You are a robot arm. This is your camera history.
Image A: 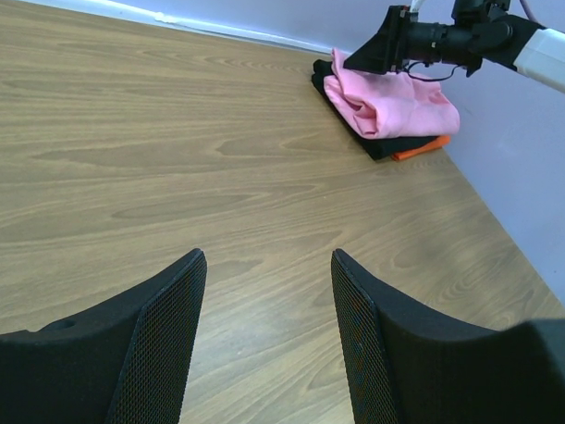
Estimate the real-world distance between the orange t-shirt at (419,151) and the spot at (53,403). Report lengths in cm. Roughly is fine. 72 cm
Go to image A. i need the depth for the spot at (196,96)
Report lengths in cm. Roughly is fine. 48 cm
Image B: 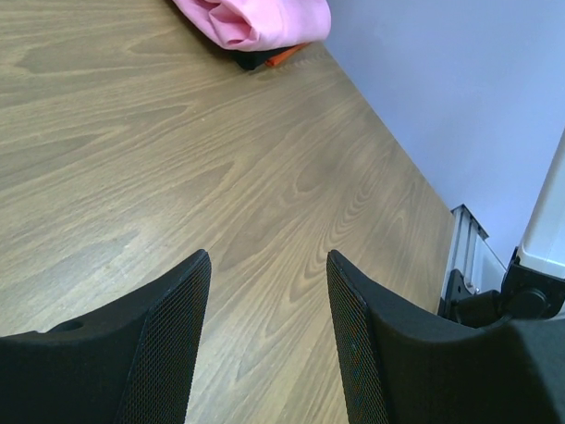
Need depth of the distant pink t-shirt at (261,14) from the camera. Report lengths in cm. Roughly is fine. 43 cm
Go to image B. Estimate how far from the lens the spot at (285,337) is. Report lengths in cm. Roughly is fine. 31 cm
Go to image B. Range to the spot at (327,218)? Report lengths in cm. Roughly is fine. 44 cm
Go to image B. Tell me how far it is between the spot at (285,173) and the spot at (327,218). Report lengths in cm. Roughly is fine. 7 cm
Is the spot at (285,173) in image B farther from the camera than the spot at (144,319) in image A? Yes
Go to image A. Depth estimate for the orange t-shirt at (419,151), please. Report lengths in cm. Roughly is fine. 70 cm
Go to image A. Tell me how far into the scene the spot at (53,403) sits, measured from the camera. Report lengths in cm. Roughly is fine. 6 cm
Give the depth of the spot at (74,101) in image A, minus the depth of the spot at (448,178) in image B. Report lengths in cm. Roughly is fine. -35 cm
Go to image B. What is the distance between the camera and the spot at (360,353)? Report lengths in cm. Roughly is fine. 9 cm
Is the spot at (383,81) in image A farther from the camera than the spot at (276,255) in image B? Yes
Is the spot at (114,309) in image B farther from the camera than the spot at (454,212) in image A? No
